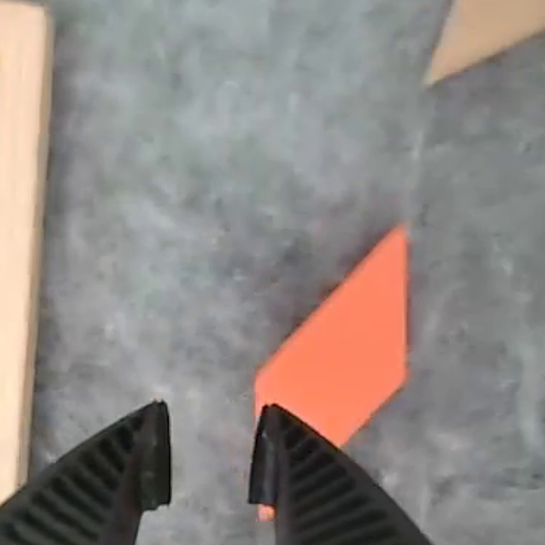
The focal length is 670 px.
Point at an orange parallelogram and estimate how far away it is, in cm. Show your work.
Pixel: (340, 354)
Edge pixels: (316, 309), (399, 388)
Apparent size = √((399 − 316)² + (388 − 309)²) = 115 px
Real size ≈ 2.8 cm
Distance = focal length × real size / apparent size = 670 × 2.8 / 115 = 16.3 cm
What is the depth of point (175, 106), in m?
0.15
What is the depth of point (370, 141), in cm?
15.4
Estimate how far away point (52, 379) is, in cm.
16.1
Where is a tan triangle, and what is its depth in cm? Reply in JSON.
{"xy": [517, 5], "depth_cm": 14.7}
